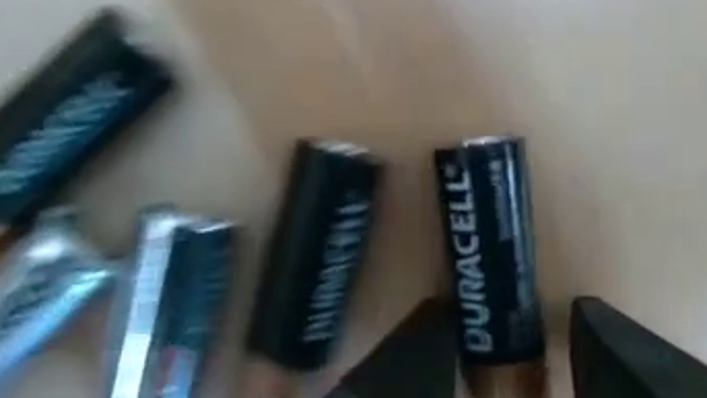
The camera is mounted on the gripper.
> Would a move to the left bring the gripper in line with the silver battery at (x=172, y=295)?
yes
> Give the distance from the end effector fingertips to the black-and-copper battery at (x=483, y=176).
Approximately 2.8 cm.
